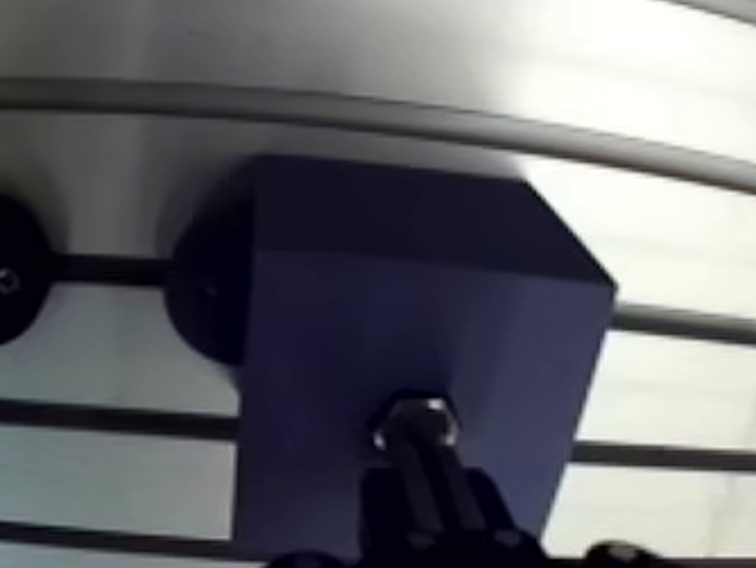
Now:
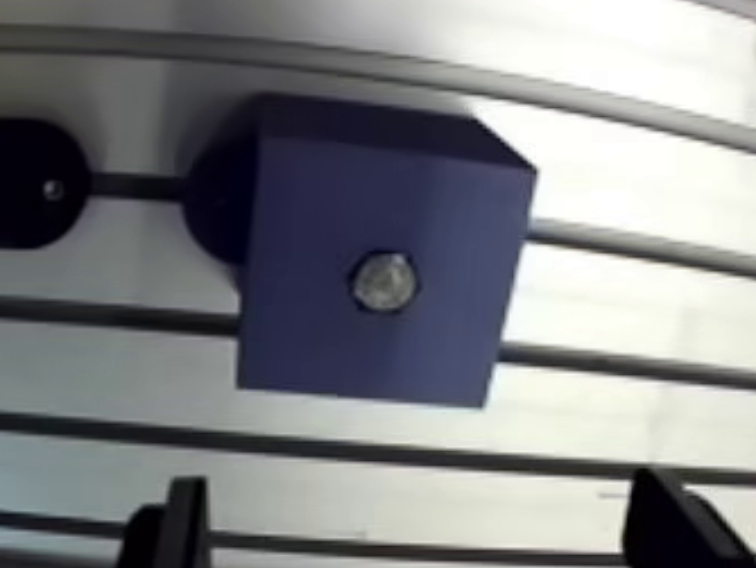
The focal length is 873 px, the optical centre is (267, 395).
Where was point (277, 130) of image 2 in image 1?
[274, 227]
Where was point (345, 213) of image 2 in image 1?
[365, 345]
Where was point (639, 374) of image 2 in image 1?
[703, 465]
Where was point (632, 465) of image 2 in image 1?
[688, 560]
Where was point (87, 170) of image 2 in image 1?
[49, 252]
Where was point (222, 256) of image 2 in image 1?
[216, 356]
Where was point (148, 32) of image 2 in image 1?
[115, 81]
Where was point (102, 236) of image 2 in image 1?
[72, 328]
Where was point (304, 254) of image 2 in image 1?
[312, 395]
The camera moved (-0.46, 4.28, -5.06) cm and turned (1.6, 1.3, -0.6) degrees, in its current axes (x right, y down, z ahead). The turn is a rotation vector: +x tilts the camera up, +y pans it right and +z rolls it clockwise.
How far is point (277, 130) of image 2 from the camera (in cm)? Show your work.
Same point in image 1: (274, 227)
Lens distortion: too large to triangulate
Depth ≈ 22.4 cm
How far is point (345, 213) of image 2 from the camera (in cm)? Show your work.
Same point in image 1: (365, 345)
Lens distortion: small
Without the rotation = (365, 345) rotated by (-1.6, -1.3, 0.6) degrees = (345, 370)
Parallax in y = 370 - 213 = 157 px
Pixels from centre = 370 - 395 = -25 px
Depth = (focal length × move down - pixels from centre × move ahead) / parallax = (873 × 4.28 - (-25) × (-5.06)) / 157 = (3736.44 - 126.5) / 157 = 3609.94 / 157 = 23.0 cm
